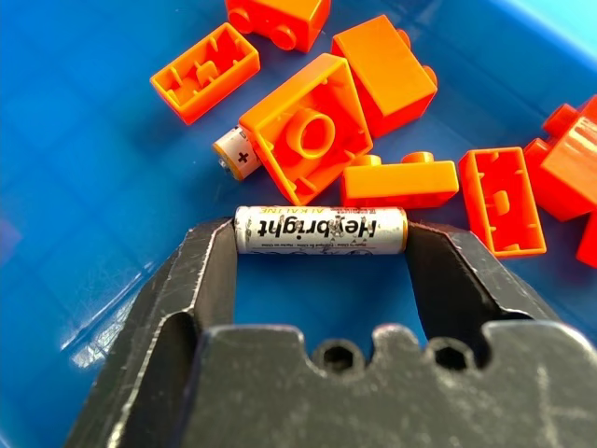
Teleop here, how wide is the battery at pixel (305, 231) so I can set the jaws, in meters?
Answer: 0.013 m
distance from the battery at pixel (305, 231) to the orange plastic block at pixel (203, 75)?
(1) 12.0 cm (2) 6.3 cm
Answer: 2
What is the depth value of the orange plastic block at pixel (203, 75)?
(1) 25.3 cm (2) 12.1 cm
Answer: 2
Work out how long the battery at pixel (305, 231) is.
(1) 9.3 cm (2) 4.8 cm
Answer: 2
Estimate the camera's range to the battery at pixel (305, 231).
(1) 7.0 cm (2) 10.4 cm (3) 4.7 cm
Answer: 2
